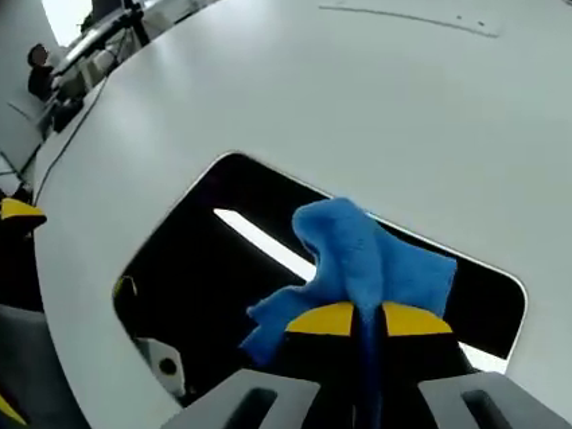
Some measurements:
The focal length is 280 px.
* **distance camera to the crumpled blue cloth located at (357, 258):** 11.9cm
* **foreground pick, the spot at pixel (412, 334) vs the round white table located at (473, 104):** the spot at pixel (412, 334)
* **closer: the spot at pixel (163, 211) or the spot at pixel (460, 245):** the spot at pixel (460, 245)
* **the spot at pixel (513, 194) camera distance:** 13.5cm
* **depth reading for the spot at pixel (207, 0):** 360.9cm
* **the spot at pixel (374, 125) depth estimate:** 19.9cm
